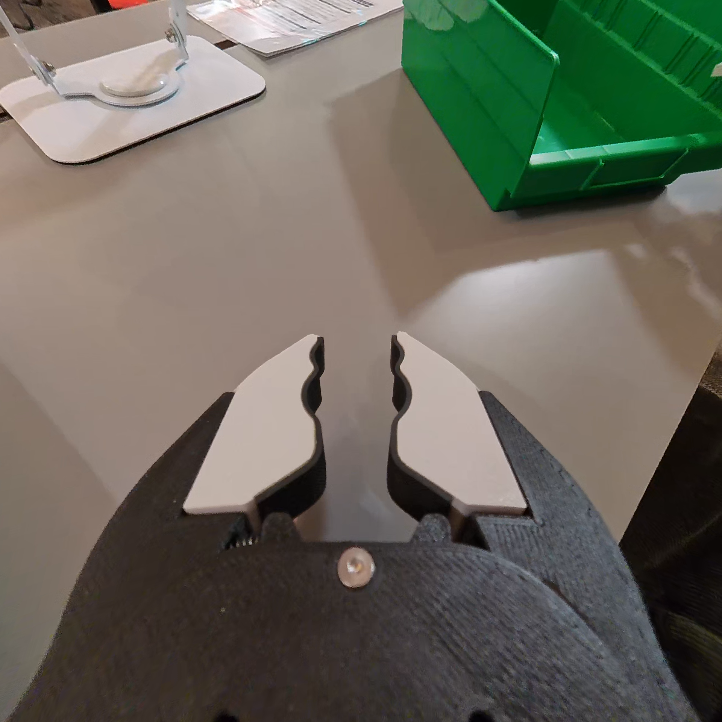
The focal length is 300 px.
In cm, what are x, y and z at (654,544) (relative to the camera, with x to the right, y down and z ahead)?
(19.4, 12.1, 20.0)

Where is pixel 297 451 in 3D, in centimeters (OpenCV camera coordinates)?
(-1.6, 2.2, 7.4)

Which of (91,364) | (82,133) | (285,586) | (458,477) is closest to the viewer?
(285,586)

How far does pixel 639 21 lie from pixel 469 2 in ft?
0.655

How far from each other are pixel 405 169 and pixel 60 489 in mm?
340

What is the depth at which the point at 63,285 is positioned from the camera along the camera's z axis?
0.211 metres

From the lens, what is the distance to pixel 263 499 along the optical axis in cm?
6.4

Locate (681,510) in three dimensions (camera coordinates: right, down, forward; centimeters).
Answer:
(21.6, 10.1, 20.4)

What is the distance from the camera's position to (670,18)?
0.860 ft

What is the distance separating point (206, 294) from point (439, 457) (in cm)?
20.2

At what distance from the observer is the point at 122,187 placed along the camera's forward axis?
0.841ft

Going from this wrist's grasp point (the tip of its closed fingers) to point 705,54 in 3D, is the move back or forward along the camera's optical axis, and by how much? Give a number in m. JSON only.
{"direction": "forward", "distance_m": 0.103}

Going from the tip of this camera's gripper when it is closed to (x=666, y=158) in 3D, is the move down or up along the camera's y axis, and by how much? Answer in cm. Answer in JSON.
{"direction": "up", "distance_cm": 14.6}

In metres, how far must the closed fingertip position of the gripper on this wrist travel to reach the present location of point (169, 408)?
0.121

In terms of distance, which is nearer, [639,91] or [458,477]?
[458,477]

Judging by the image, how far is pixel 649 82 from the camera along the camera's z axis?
0.281 m

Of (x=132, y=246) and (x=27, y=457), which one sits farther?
(x=132, y=246)

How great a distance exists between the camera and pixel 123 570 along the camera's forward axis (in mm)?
53

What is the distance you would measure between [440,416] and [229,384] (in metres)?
0.143

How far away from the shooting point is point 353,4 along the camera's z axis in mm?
444

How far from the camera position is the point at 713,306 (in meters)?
0.228

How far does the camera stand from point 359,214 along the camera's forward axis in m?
0.255

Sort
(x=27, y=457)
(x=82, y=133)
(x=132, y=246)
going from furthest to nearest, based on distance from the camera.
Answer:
(x=82, y=133) → (x=132, y=246) → (x=27, y=457)

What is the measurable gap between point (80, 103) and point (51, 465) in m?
0.357

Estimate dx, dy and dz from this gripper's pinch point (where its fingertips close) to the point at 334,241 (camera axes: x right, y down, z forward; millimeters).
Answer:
(-20, -86, 96)

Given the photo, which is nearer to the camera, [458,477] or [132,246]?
[458,477]
